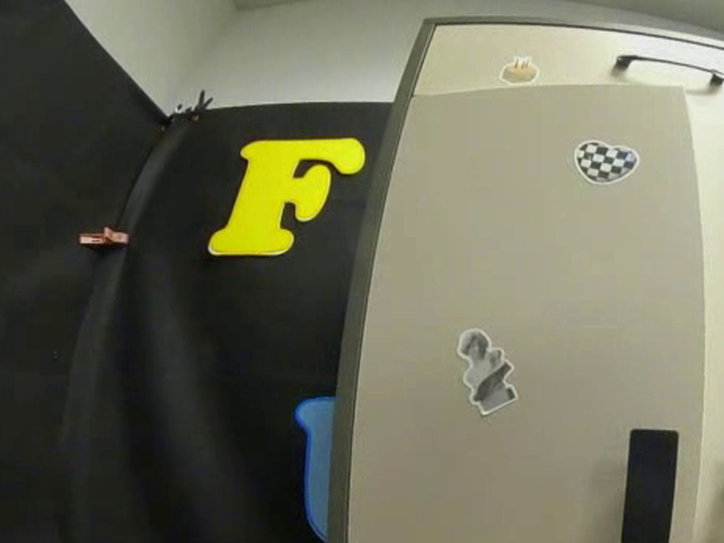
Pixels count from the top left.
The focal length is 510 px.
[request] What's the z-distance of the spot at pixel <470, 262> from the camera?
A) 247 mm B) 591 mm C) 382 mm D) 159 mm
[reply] C) 382 mm
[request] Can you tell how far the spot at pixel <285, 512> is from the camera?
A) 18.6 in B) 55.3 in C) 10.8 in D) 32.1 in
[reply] D) 32.1 in
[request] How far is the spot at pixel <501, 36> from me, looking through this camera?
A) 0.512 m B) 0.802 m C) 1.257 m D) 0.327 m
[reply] A) 0.512 m
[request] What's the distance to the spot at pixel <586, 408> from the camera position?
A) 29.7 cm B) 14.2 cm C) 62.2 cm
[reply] A) 29.7 cm
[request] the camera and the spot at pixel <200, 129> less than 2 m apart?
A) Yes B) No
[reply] A) Yes
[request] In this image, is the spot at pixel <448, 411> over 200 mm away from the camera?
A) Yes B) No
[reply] A) Yes
